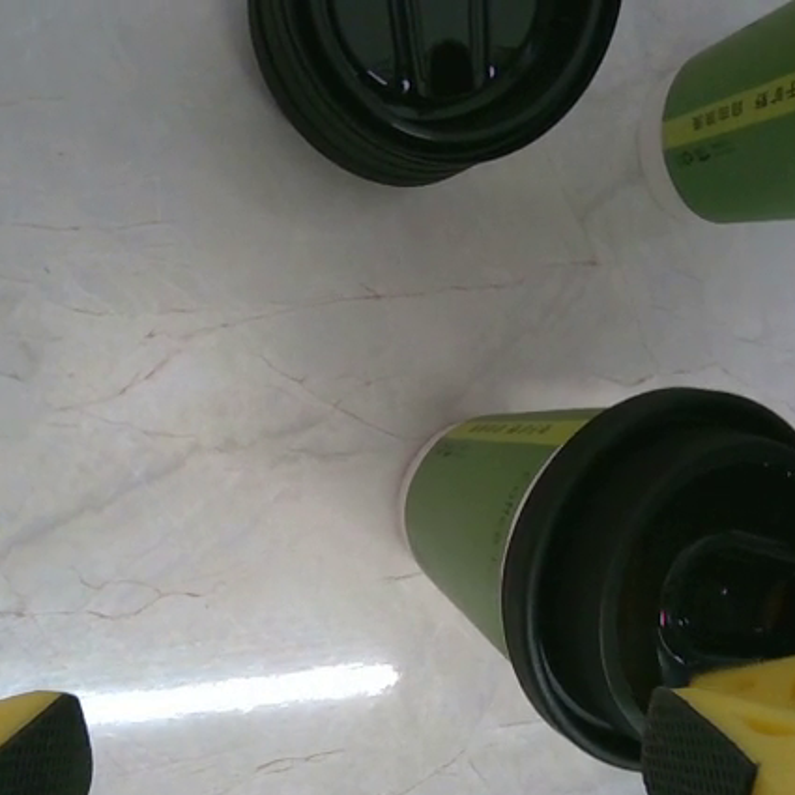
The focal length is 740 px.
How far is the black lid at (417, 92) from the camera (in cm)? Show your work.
True size ≈ 8.5 cm
Edge pixels: (272, 92), (580, 92)
Apparent size = 580 - 272 = 308 px
Depth = focal length × true size / apparent size = 740 × 8.5 / 308 = 20.4 cm
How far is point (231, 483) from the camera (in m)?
0.233
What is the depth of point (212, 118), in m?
0.218
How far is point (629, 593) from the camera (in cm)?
15.2
